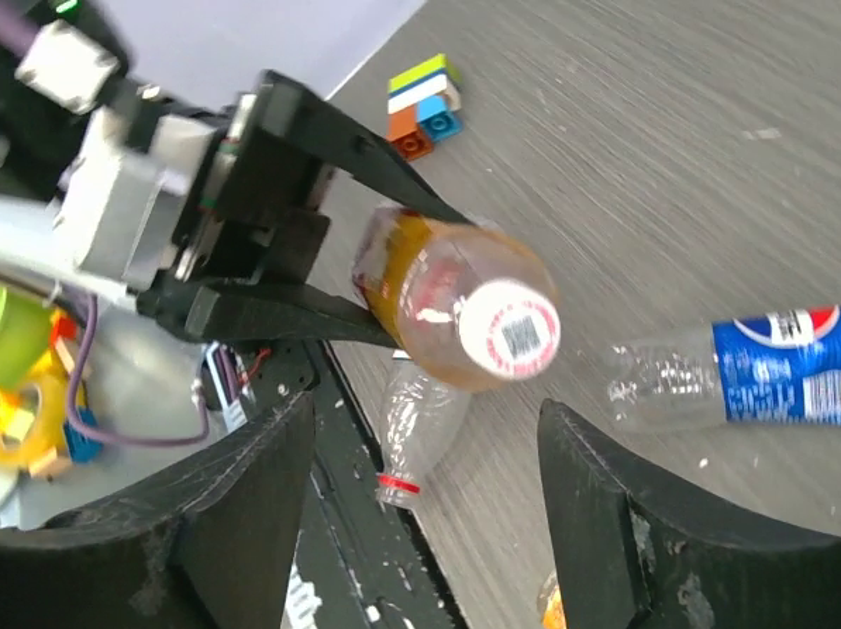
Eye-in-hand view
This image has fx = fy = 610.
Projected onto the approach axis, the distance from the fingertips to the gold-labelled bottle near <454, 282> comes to 6.8 centimetres.
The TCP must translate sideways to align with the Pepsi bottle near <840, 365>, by 21.3 centimetres to the right.
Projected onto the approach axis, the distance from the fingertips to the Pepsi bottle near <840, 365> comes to 10.8 centimetres.
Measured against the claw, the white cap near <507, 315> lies right.
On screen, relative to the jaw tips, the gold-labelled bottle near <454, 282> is higher.
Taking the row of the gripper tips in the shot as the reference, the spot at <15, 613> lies below it.
